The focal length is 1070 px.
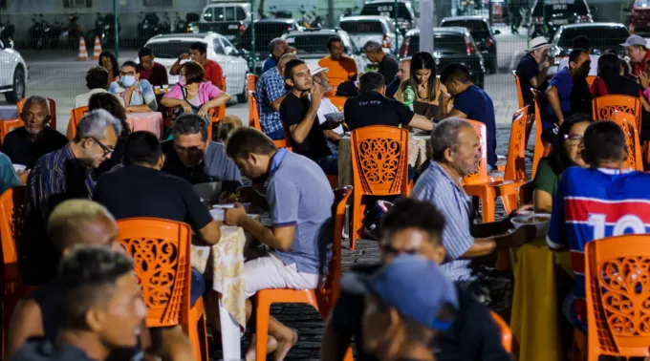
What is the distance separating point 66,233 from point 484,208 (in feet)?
13.9

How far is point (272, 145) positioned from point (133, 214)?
0.84 metres

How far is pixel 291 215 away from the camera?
512 centimetres

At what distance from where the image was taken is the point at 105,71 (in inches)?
405

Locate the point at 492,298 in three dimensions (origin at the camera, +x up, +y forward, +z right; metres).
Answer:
(-0.58, 5.30, 0.83)

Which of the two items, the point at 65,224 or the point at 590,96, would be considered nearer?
the point at 65,224

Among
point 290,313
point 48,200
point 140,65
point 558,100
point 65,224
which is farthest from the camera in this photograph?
point 140,65

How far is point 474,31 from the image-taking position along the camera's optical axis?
22312 millimetres

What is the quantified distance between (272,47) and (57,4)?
2065 cm

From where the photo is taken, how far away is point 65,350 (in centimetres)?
290

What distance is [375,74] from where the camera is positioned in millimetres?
8867

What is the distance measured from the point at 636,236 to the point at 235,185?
2977 millimetres

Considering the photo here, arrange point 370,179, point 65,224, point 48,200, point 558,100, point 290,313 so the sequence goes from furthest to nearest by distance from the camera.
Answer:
1. point 558,100
2. point 370,179
3. point 290,313
4. point 48,200
5. point 65,224

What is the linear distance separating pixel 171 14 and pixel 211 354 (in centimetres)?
2507

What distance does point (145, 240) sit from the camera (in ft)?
15.3

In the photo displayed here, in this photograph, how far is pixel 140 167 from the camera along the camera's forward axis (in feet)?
16.1

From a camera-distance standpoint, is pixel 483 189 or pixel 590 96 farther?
pixel 590 96

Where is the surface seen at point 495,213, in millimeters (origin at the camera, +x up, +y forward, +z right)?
(-290, 9430, 1502)

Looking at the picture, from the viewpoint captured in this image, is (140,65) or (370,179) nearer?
(370,179)

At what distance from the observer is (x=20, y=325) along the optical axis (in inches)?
143

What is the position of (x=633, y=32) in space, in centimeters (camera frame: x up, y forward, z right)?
(301, 2184, 629)

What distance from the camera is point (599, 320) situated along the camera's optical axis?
14.3 ft

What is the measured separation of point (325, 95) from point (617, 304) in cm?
779
